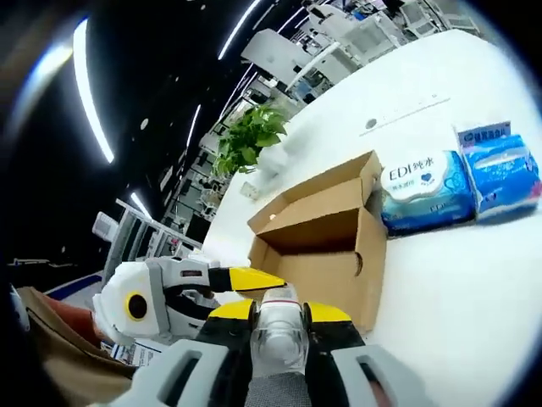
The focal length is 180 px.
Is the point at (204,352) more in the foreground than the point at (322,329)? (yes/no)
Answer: Yes.
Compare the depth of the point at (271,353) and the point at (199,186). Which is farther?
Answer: The point at (199,186).
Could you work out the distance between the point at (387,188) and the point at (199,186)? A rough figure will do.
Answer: ~621 cm.
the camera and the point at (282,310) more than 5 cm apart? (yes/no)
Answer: Yes.
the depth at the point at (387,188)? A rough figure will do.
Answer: ~21 cm.
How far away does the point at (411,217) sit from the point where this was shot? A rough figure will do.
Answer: ~19 cm.
